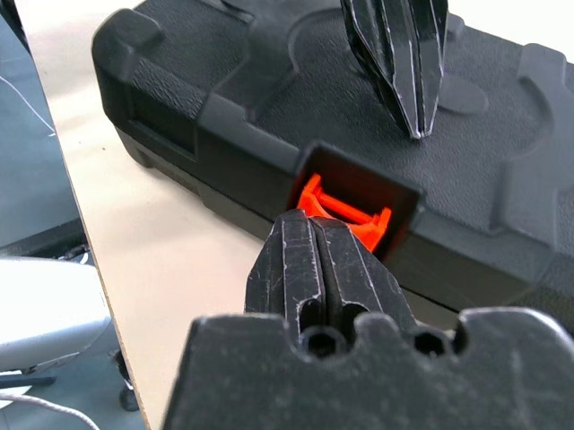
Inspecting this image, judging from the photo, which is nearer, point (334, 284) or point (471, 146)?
point (334, 284)

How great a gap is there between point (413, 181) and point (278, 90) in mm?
60

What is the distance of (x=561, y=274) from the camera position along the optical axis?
0.109 meters

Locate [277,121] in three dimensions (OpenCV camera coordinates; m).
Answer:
(-0.002, -0.033, 0.128)

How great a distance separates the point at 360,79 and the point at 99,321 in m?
0.326

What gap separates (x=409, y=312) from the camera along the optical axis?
0.061 meters

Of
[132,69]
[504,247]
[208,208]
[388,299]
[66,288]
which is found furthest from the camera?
[66,288]

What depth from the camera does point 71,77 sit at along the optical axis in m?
0.213

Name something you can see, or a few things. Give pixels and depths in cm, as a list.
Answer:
- small orange latch (345, 212): 12.1 cm

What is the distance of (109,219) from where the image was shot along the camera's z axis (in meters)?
0.165

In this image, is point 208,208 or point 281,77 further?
point 208,208

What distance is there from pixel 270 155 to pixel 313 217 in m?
0.034

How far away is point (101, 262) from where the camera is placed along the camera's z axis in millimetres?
153

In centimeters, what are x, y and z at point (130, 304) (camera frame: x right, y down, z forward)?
(-6.2, 3.7, 14.4)

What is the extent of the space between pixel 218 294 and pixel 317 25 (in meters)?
0.124

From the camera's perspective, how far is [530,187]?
0.124 metres

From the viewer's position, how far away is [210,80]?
0.134 m

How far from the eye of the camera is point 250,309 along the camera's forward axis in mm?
64
